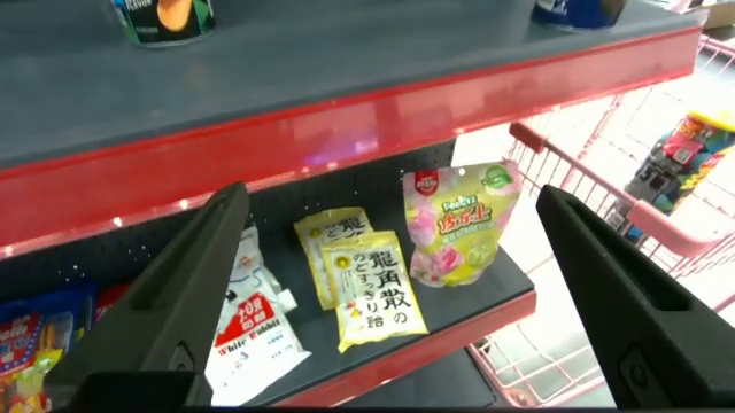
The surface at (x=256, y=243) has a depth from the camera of 632 millimeters.
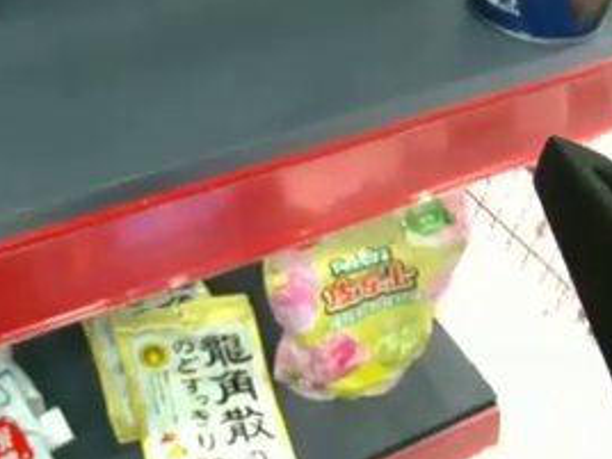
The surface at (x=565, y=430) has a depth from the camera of 1266 millimeters.
